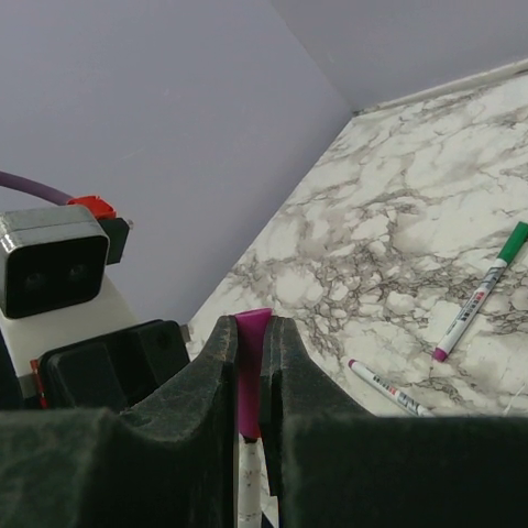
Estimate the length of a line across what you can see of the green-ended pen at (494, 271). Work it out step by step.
True size: about 13.8 cm
Opposite edges: (437, 359), (526, 224)
Size in the image = sqrt((526 - 437)^2 + (359 - 224)^2) = 162 px
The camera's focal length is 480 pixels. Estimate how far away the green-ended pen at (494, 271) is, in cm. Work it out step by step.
Distance = focal length * true size / size in the image = 480 * 13.8 / 162 = 40.9 cm
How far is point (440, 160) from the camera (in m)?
0.57
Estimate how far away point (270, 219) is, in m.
0.85
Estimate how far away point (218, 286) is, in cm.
77.1
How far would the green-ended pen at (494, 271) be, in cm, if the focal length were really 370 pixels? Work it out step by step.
Distance = focal length * true size / size in the image = 370 * 13.8 / 162 = 31.5 cm
